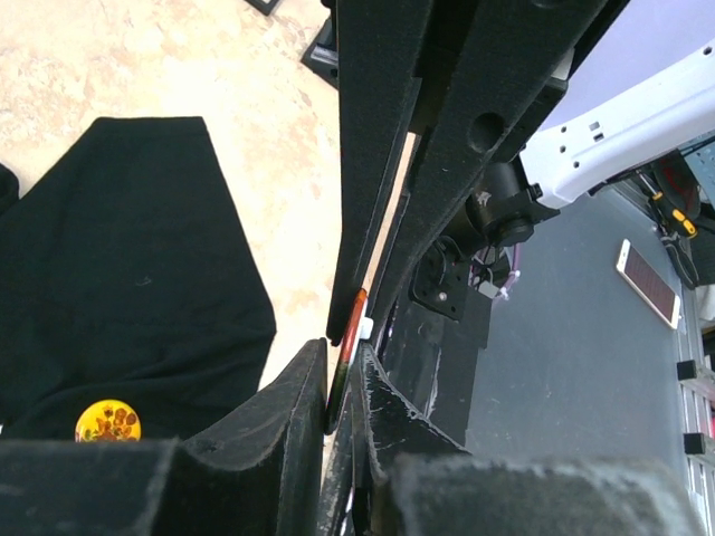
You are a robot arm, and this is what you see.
### Depth estimate for pixel x=296, y=312, please. Measure in centimeters. Digits only.
44.5

### Would you say pixel x=444, y=74 or pixel x=67, y=164 is farther from the camera?
pixel x=67, y=164

### What's the straight distance from pixel x=332, y=316 over to pixel x=497, y=64? Measure in centimeters. Digits only.
8.5

### What distance separates pixel x=324, y=249 from the camera? Measure in centimeters. Digits only.
48.4

